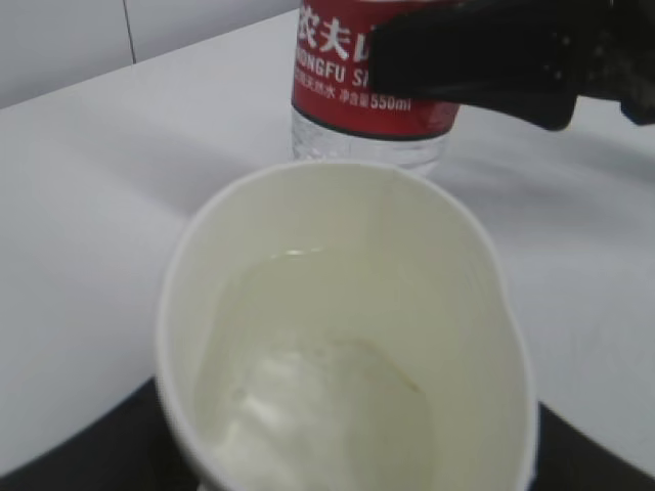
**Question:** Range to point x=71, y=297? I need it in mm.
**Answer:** 212 millimetres.

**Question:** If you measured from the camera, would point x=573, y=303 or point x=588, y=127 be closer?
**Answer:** Point x=573, y=303.

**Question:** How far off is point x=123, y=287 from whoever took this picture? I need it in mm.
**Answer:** 221 millimetres.

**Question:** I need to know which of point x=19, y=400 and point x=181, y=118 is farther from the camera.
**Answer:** Point x=181, y=118.

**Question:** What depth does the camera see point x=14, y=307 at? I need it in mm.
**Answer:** 204 millimetres.

